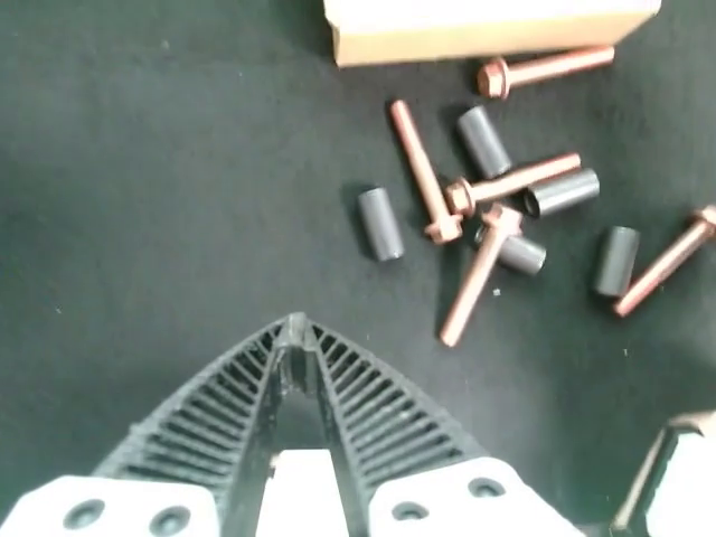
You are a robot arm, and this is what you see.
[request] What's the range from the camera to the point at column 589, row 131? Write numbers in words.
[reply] Two hundred sixty-two millimetres.
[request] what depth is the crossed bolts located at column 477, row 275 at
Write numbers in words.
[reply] Two hundred forty millimetres.
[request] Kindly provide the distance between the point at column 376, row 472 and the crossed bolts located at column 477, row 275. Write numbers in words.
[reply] One hundred sixty-nine millimetres.
